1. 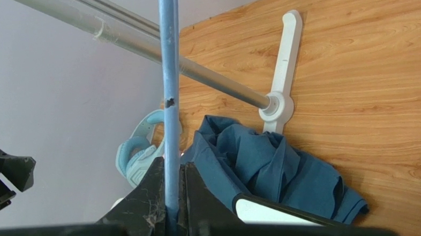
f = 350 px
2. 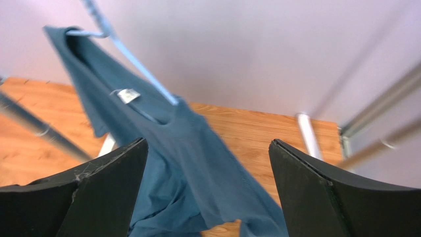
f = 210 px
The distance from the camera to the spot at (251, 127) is 25.0 inches.
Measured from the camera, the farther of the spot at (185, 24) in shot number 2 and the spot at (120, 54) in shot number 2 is the spot at (120, 54) in shot number 2.
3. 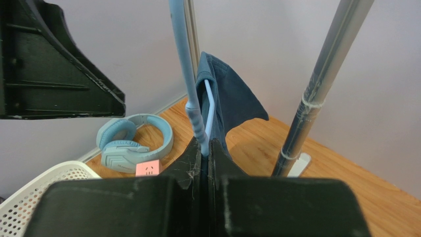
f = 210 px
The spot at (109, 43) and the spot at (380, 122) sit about 27.3 inches from each other.
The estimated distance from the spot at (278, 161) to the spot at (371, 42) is 11.3 inches.
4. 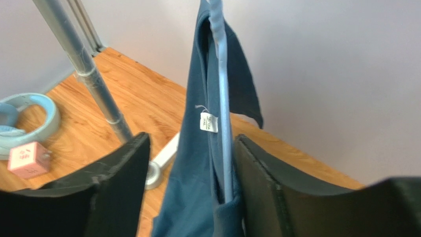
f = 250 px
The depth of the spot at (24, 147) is 22.3 inches.
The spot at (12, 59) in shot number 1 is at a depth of 32.8 inches.
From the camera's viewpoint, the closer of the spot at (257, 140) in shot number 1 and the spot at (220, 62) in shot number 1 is the spot at (257, 140) in shot number 1.
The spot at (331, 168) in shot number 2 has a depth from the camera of 3.5 inches.
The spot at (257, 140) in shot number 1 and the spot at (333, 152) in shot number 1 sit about 4.4 inches from each other.
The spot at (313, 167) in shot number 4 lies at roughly 22.8 inches from the camera.
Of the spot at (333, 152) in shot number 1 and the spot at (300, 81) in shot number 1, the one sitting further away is the spot at (300, 81) in shot number 1.
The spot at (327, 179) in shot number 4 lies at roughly 22.2 inches from the camera.
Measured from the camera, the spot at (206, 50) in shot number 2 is 19.1 inches away.
